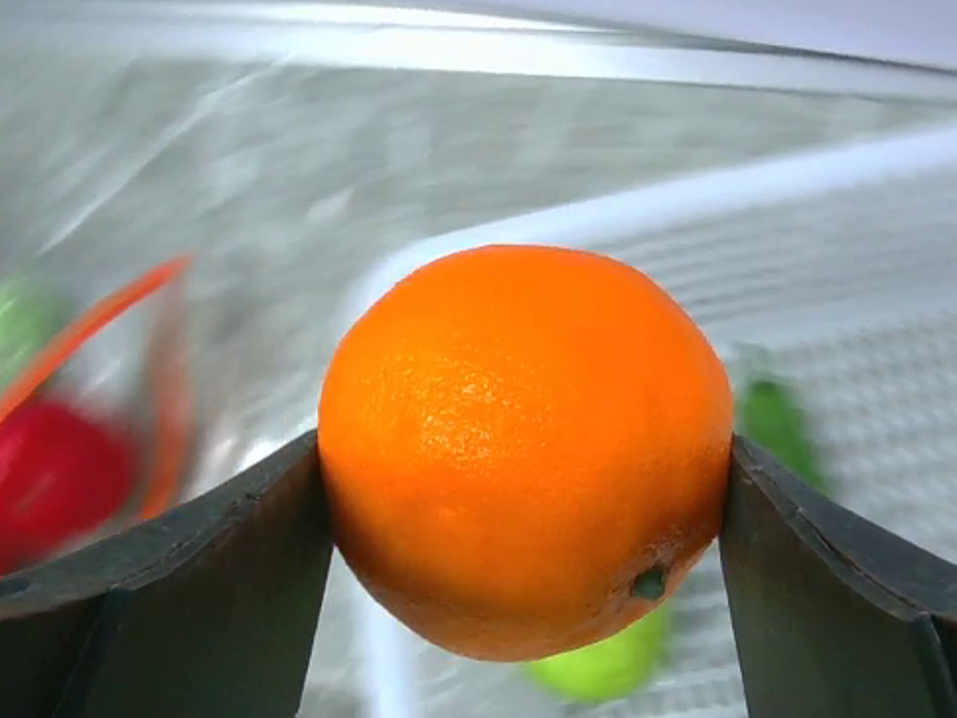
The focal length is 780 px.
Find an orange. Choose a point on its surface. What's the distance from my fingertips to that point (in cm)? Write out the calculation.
Where the fingertips would meet: pixel (526, 453), depth ~ 14.9 cm
Orange: pixel (519, 381), depth ~ 11.7 cm
Forward = object depth - fingertip depth = 11.7 - 14.9 = -3.2 cm
Right of the fingertips ~ 0.0 cm
Down from the fingertips ~ -1.5 cm
Straight-line distance = sqrt(forward**2 + right**2 + down**2) = sqrt((-3.2)**2 + 0.0**2 + (-1.5)**2) = 3.5 cm
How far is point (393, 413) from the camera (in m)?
0.120
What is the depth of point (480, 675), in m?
0.361
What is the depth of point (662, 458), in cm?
12.1
